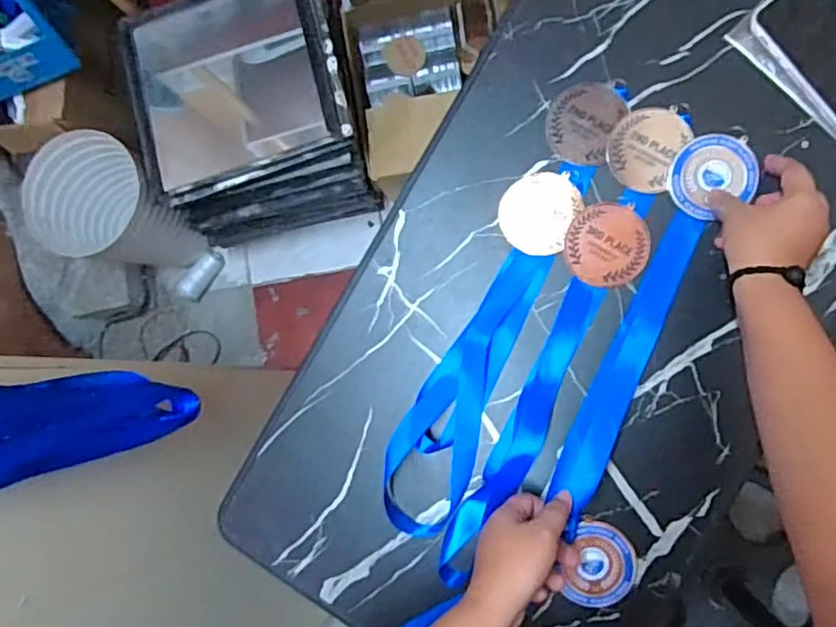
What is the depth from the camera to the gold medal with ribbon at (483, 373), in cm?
59.1
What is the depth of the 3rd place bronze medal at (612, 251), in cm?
57.7
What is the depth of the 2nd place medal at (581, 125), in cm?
58.5
